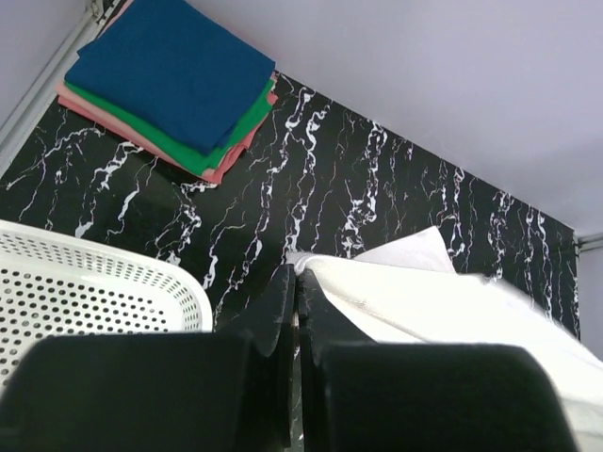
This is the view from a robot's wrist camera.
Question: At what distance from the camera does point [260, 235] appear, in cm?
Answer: 57.9 centimeters.

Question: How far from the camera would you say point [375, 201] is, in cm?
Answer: 68.8 centimeters.

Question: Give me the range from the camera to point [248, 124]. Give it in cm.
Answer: 57.7 centimeters.

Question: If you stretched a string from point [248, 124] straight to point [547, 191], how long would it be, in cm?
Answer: 67.5 centimeters.

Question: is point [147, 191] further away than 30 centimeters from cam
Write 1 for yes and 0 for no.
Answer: 1

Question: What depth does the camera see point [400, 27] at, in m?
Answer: 0.549 meters.

